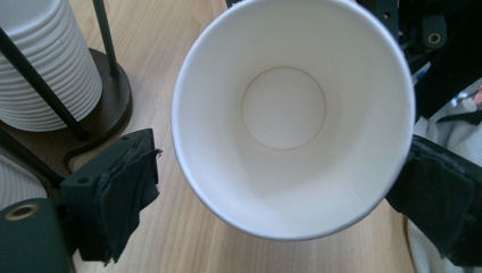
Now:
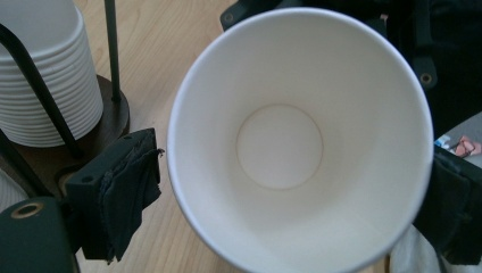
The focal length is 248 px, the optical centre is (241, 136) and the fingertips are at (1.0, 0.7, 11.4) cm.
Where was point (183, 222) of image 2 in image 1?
[197, 195]
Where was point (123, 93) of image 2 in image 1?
[121, 67]
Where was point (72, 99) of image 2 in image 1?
[65, 79]
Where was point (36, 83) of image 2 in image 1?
[22, 66]
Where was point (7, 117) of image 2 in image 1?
[1, 104]
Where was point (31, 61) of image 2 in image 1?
[10, 42]
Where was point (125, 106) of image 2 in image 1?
[125, 80]
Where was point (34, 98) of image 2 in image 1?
[24, 81]
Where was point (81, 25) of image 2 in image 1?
out of view
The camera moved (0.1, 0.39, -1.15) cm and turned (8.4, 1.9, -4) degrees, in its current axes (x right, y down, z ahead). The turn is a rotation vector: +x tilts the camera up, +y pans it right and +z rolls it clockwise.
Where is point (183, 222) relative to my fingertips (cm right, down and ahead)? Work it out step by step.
Same point in image 1: (197, 195)
Lens distortion: small
Corrected for the turn = (197, 195) rotated by (-8.4, -1.9, 4) degrees = (181, 232)
Shift in y = 232 - 222 = 10 px
Pixels from centre = 232 - 136 = 96 px
Depth = (focal length * move down - pixels from centre * move ahead) / shift = (248 * 0.39 - 96 * (-1.15)) / 10 = (96.72 - (-110.4)) / 10 = 207.12 / 10 = 20.7 cm
Right of the camera = (x - centre x) * depth / focal length = (183 - 241) * 20.7 / 248 = -4.8 cm
Down from the camera = (y - centre y) * depth / focal length = (222 - 136) * 20.7 / 248 = 7.2 cm
Offset = (right, down, depth) - fingertips = (-4.8, 7.2, 20.7) - (1.0, 0.7, 11.4) = (-5.8, 6.5, 9.3) cm
Is that point where the fingertips would close? no
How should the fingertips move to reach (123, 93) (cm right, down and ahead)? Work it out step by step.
Same point in image 1: (121, 67)
Lens distortion: small
Corrected for the turn = (121, 67) rotated by (-8.4, -1.9, 4) degrees = (119, 96)
Shift in x = 119 - 123 = -4 px, too small to triangulate
Depth by eye ~ 23.9 cm
Right of the camera = (x - centre x) * depth / focal length = (123 - 241) * 23.9 / 248 = -11.4 cm
Down from the camera = (y - centre y) * depth / focal length = (93 - 136) * 23.9 / 248 = -4.1 cm
Offset = (right, down, depth) - fingertips = (-11.4, -4.1, 23.9) - (1.0, 0.7, 11.4) = (-12.4, -4.8, 12.5) cm
Is that point where the fingertips would close? no
